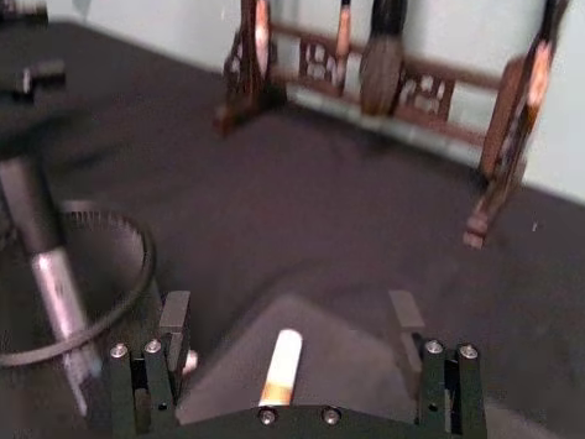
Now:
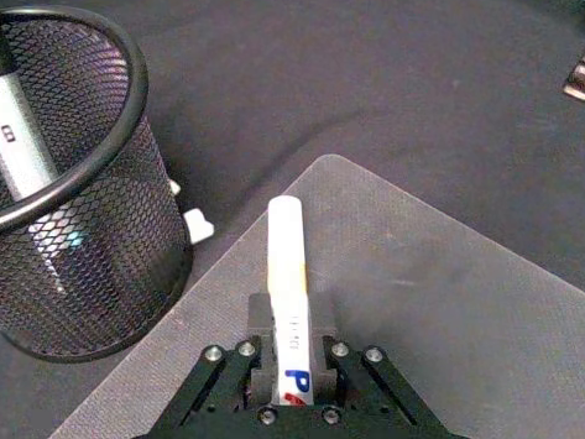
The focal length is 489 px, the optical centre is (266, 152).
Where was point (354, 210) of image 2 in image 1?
[306, 339]
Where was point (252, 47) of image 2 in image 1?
[227, 213]
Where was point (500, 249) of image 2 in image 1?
hidden
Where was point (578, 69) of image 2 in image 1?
[470, 222]
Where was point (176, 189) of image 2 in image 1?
hidden
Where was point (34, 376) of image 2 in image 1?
out of view
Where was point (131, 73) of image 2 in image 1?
[147, 246]
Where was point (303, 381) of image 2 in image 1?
out of view
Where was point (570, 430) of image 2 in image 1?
out of view
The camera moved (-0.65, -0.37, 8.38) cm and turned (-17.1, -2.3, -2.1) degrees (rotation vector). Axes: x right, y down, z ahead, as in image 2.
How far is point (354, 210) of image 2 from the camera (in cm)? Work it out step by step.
Same point in image 1: (306, 339)
Lens distortion: small
With the camera's turn undone = (306, 339) rotated by (17.1, 2.3, 2.1) degrees = (319, 187)
Disparity in x = 319 - 354 = -35 px
Pixels from centre = 319 - 266 = 53 px
Depth = (focal length * move right - pixels from centre * move ahead) / disparity = (489 * (-0.65) - 53 * 8.38) / (-35) = (-317.85 - 444.14) / (-35) = -761.99 / (-35) = 21.8 cm
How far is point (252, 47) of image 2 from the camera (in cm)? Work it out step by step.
Same point in image 1: (227, 213)
Lens distortion: small
With the camera's turn undone = (227, 213) rotated by (17.1, 2.3, 2.1) degrees = (247, 65)
Disparity in y = 65 - 47 = 18 px
Pixels from centre = 65 - 152 = -87 px
Depth = (focal length * move down - pixels from centre * move ahead) / disparity = (489 * (-0.37) - (-87) * 8.38) / 18 = (-180.93 - (-729.06)) / 18 = 548.13 / 18 = 30.5 cm
